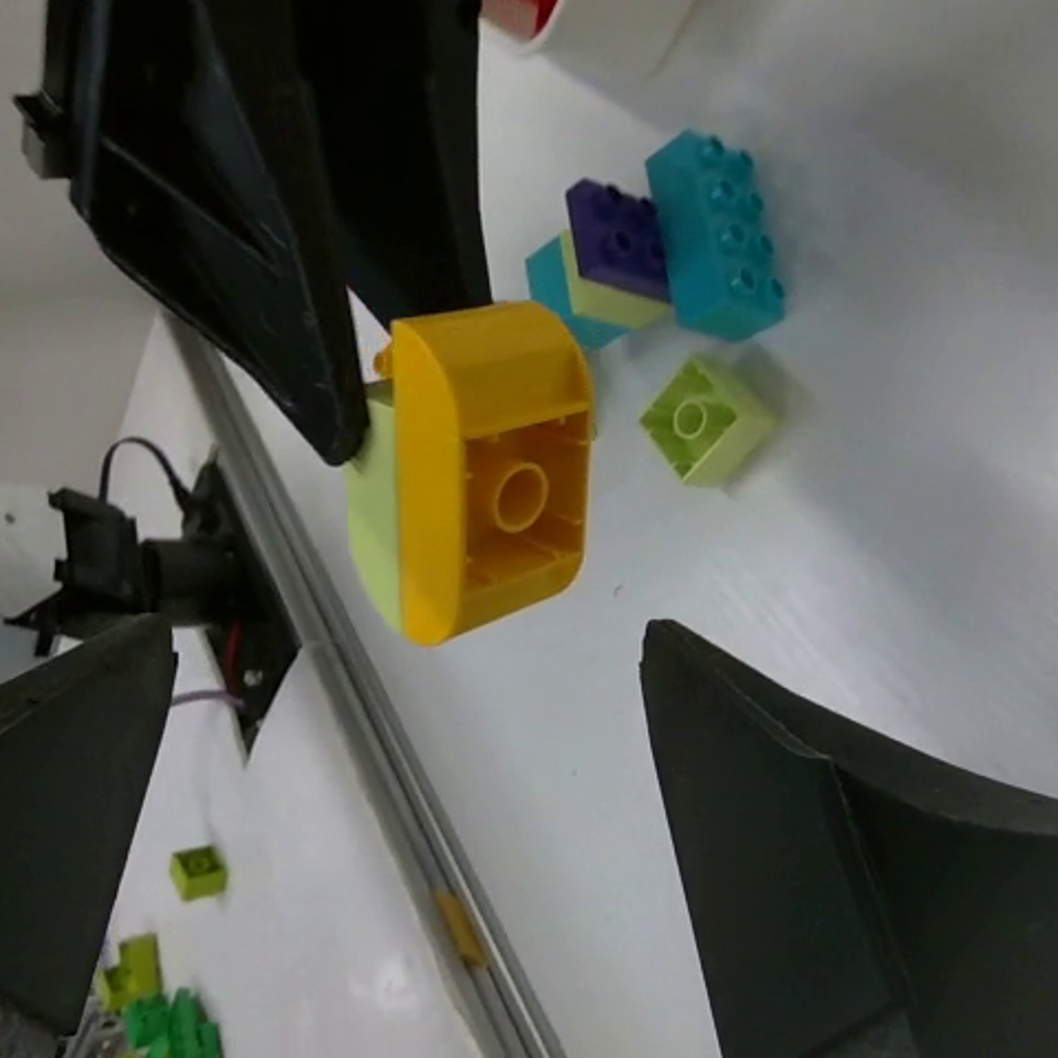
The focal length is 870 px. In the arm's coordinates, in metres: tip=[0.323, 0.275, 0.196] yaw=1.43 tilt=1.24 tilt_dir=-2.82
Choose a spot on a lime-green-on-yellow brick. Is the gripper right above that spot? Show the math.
Lime-green-on-yellow brick: at (371, 474)
Spot straight below the gripper: (464, 634)
Offset right in the picture ≈ -0.017 m
Offset up in the picture ≈ 0.031 m
Picture right, in the arm's axes = (cos(yaw), sin(yaw)) = (cos(1.43), sin(1.43)) = (0.140, 0.990)
Picture up, in the arm's axes = (-sin(yaw), cos(yaw)) = (-0.990, 0.140)
Move = offset right × picture right + offset up × picture up = -0.017 × (0.140, 0.990) + 0.031 × (-0.990, 0.140) = (-0.033, -0.012) m
New position = tip + move = (0.323, 0.275) + (-0.033, -0.012) = (0.290, 0.263) m
Distance to move = √((-0.033)² + (-0.012)²) = 0.035 m
Lined up (within 0.02 m)? 0.035 ≥ 0.02, so no
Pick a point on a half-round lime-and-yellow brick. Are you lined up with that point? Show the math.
Half-round lime-and-yellow brick: at (470, 474)
Spot straight below the gripper: (464, 634)
Offset right in the picture ≈ 0.009 m
Offset up in the picture ≈ 0.028 m
Picture right, in the arm's axes = (cos(yaw), sin(yaw)) = (cos(1.43), sin(1.43)) = (0.140, 0.990)
Picture up, in the arm's axes = (-sin(yaw), cos(yaw)) = (-0.990, 0.140)
Move = offset right × picture right + offset up × picture up = 0.009 × (0.140, 0.990) + 0.028 × (-0.990, 0.140) = (-0.026, 0.013) m
New position = tip + move = (0.323, 0.275) + (-0.026, 0.013) = (0.297, 0.288) m
Distance to move = √((-0.026)² + 0.013²) = 0.029 m
Lined up (within 0.02 m)? 0.029 ≥ 0.02, so no
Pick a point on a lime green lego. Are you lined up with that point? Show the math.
Lime green lego: at (706, 419)
Spot straight below the gripper: (464, 634)
Offset right in the picture ≈ -0.044 m, ignoring height (the point only appears right of the landing spot because of the viewpoint)
Offset up in the picture ≈ 0.071 m
Picture right, in the arm's axes = (cos(yaw), sin(yaw)) = (cos(1.43), sin(1.43)) = (0.140, 0.990)
Picture up, in the arm's axes = (-sin(yaw), cos(yaw)) = (-0.990, 0.140)
Move = offset right × picture right + offset up × picture up = -0.044 × (0.140, 0.990) + 0.071 × (-0.990, 0.140) = (-0.076, -0.034) m
New position = tip + move = (0.323, 0.275) + (-0.076, -0.034) = (0.247, 0.241) m
Distance to move = √((-0.076)² + (-0.034)²) = 0.083 m
Lined up (within 0.02 m)? 0.083 ≥ 0.02, so no
